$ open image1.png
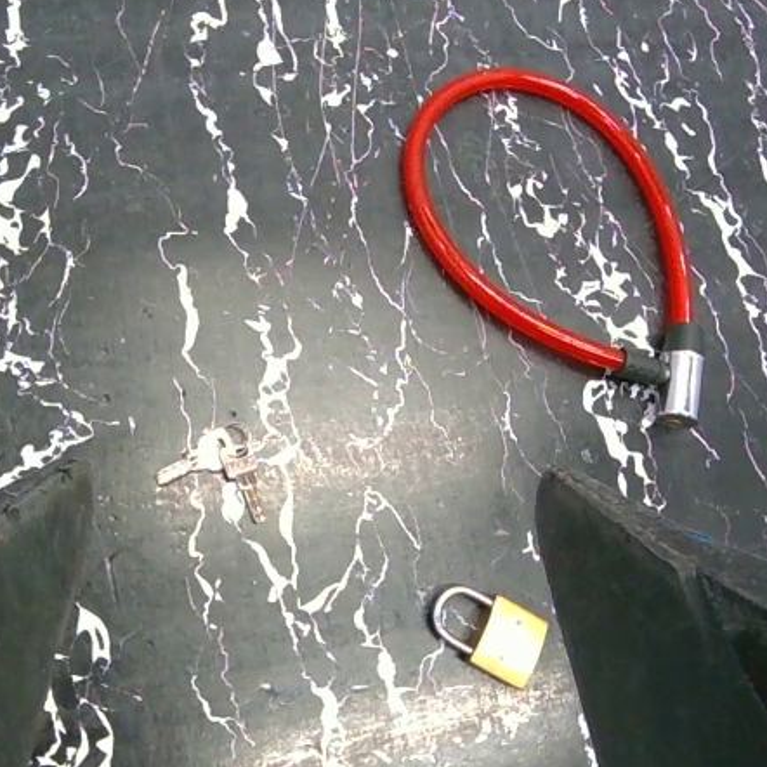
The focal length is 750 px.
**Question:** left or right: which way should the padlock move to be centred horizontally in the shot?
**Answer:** left

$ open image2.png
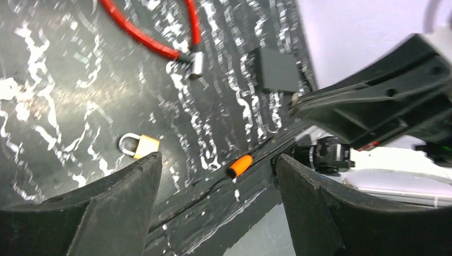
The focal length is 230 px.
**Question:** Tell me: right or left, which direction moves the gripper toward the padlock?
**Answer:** left

